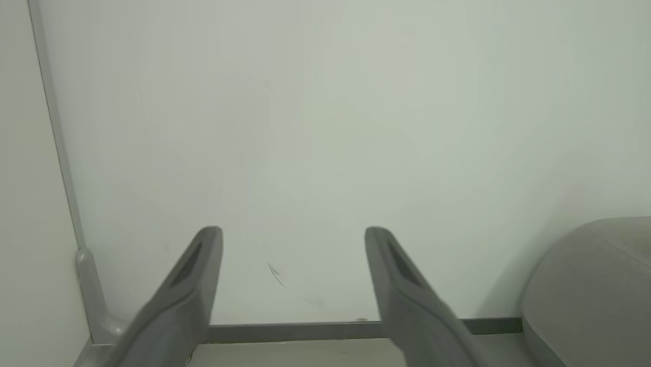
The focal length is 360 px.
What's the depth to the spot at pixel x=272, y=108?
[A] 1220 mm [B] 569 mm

B

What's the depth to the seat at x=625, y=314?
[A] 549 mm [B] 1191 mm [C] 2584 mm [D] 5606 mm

A

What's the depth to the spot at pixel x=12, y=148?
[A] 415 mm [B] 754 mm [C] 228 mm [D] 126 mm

A

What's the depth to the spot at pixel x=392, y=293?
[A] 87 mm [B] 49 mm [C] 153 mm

A

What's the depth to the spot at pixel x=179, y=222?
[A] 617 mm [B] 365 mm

A

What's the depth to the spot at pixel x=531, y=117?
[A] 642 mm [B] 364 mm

A

